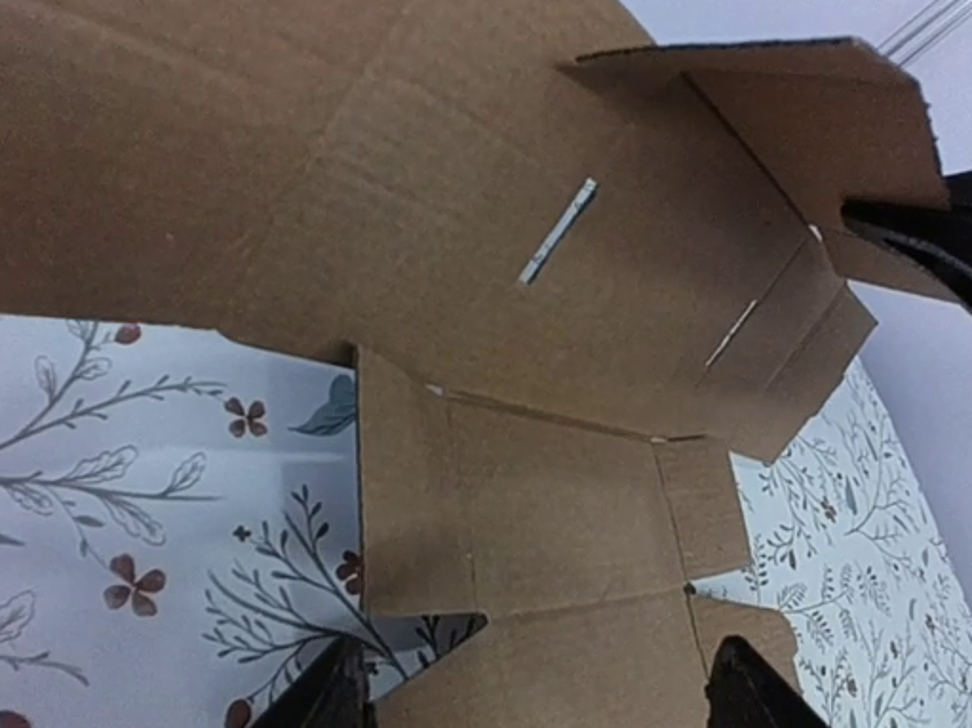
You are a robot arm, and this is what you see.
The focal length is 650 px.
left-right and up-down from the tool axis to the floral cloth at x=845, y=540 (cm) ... right: 19.1, then down: 17.9
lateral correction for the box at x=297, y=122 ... left
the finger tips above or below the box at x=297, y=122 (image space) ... below
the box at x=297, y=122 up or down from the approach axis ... up
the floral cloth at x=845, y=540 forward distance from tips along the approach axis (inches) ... 8.4
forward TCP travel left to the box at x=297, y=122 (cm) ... 4.3
